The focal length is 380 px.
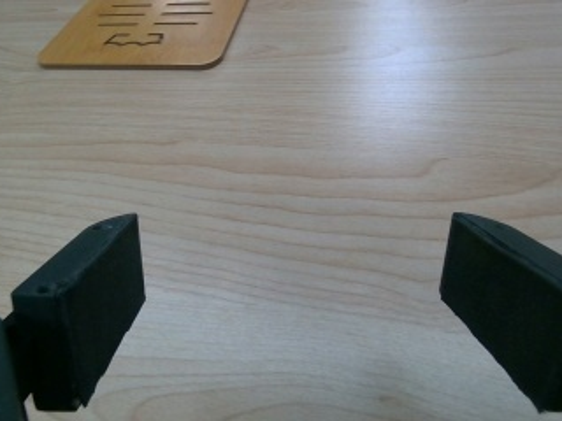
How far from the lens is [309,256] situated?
6.24 inches

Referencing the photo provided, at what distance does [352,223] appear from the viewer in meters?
0.167

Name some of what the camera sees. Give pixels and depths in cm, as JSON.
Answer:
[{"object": "flat orange mat", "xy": [146, 32], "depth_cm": 27.4}]

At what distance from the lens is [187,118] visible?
0.713 ft

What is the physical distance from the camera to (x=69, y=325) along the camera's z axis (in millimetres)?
63

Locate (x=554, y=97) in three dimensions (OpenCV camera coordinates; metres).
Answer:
(0.143, -0.059, 0.206)

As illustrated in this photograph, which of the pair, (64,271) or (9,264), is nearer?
(64,271)

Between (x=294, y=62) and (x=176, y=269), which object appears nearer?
(x=176, y=269)

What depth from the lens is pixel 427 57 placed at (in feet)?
0.773

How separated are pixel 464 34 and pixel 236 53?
14.7 cm

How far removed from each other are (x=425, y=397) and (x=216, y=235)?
9.9cm

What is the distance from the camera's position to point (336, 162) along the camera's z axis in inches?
7.44

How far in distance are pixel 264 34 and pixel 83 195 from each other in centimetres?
16.6

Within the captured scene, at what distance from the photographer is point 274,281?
0.502ft

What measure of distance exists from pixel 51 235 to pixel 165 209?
55 millimetres

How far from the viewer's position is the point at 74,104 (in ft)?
0.768

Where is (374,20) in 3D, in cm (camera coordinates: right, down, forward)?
(6.5, -13.2, 26.6)

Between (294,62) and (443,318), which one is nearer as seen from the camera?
(443,318)
